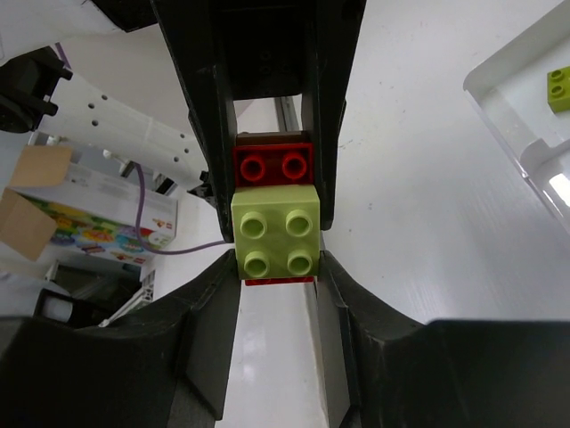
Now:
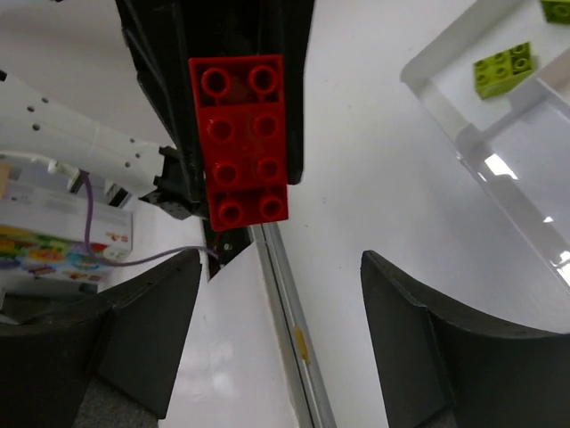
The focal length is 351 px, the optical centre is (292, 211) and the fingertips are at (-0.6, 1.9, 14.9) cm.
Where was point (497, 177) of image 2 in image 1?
[561, 199]
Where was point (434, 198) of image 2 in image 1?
[491, 215]
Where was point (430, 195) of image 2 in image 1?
[487, 212]
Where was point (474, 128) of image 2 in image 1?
[543, 144]
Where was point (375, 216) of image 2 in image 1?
[423, 227]
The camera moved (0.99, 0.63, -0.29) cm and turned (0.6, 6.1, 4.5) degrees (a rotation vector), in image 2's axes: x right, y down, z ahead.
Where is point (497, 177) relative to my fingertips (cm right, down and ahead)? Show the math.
Same point in image 1: (561, 199)
Lens distortion: too large to triangulate
Depth by eye ≈ 30.6 cm
Right of the camera ≈ 18.1 cm
Down from the camera ≈ -3.0 cm
From the fingertips = (right, down, depth) − fingertips = (18.1, -3.0, 30.6) − (-0.6, 1.9, 14.9) = (18.7, -4.9, 15.7) cm
Between the fingers? no
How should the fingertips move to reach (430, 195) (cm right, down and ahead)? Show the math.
Same point in image 1: (487, 212)
Lens distortion: small, but the parallax is too slight for a reliable depth
Depth by eye ≈ 34.9 cm
Right of the camera = (x − centre x) × depth ÷ focal length = (430 − 292) × 34.9 ÷ 351 = 13.7 cm
Down from the camera = (y − centre y) × depth ÷ focal length = (195 − 211) × 34.9 ÷ 351 = -1.6 cm
From the fingertips = (right, down, depth) − fingertips = (13.7, -1.6, 34.9) − (-0.6, 1.9, 14.9) = (14.3, -3.5, 20.0) cm
Between the fingers? no
